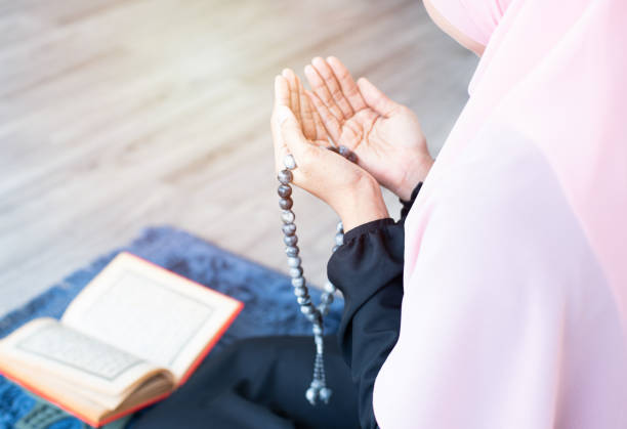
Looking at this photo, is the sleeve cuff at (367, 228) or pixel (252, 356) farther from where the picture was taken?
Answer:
pixel (252, 356)
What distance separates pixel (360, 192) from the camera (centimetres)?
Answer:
117.2cm
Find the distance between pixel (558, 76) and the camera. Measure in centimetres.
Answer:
87.4cm
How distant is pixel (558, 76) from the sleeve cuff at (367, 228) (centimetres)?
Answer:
32.4cm
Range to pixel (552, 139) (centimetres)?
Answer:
87.0cm
